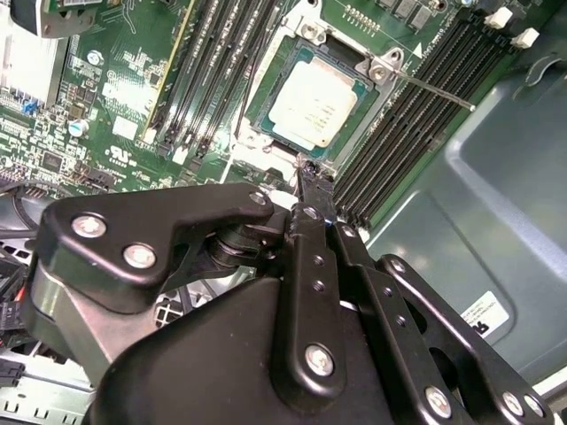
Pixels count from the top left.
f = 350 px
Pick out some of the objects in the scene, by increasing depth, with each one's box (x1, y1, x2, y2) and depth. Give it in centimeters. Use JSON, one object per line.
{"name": "black RAM slot", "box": [335, 14, 511, 225], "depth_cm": 19.8}
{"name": "black RAM slot", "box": [166, 0, 237, 145], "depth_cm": 19.9}
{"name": "black RAM slot", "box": [151, 0, 214, 129], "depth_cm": 20.6}
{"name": "green motherboard", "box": [0, 0, 561, 226], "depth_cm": 20.7}

